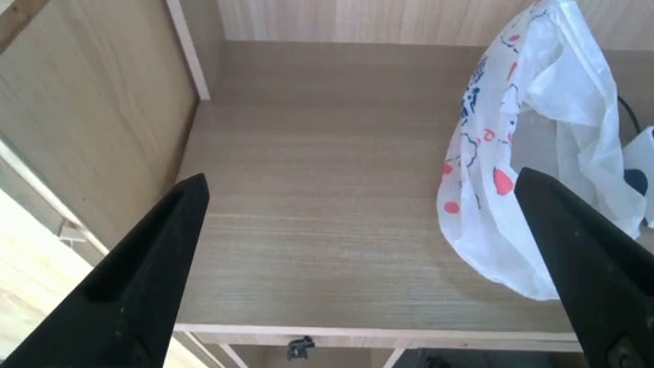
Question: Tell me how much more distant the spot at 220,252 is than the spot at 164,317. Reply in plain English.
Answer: The camera's distance to the spot at 220,252 is greater than its distance to the spot at 164,317 by 341 millimetres.

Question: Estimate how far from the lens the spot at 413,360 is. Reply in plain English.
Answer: The spot at 413,360 lies at roughly 1017 millimetres from the camera.

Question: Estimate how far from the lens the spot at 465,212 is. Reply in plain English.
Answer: The distance from the camera to the spot at 465,212 is 417 millimetres.

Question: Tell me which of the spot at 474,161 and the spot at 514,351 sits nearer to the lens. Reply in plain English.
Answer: The spot at 474,161 and the spot at 514,351 differ in depth, and the closer of them is the spot at 474,161.

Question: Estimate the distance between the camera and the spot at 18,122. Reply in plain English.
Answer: The distance between the lens and the spot at 18,122 is 270 millimetres.

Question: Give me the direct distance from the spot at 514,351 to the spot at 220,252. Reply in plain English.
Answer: The spot at 514,351 and the spot at 220,252 sit about 918 millimetres from each other.

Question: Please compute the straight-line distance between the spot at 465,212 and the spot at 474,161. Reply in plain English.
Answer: The 3D distance between the spot at 465,212 and the spot at 474,161 comes to 56 millimetres.

